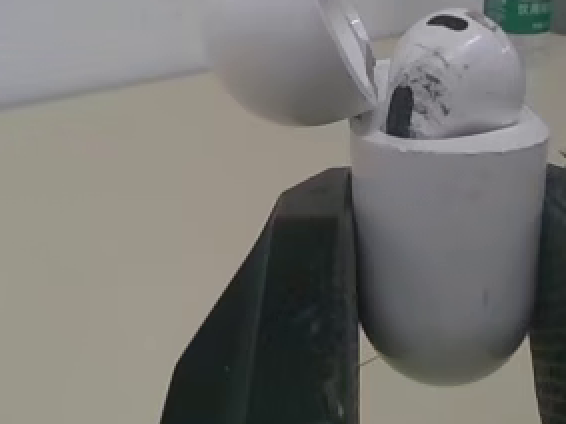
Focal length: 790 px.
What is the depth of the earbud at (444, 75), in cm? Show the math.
Real size ~ 1.4 cm
Edges: (389, 75), (523, 75)
Size in pixels = 523 - 389 = 134 px
Depth = focal length * real size / size in pixels = 790 * 1.4 / 134 = 8.3 cm
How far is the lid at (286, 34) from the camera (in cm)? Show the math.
Real size ~ 1.5 cm
Edges: (214, 71), (348, 4)
Size in pixels = sqrt((348 - 214)**2 + (71 - 4)**2) = 150 px
Depth = focal length * real size / size in pixels = 790 * 1.5 / 150 = 7.9 cm
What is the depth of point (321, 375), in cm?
6.2
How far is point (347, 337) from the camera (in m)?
0.065
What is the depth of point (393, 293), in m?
0.081
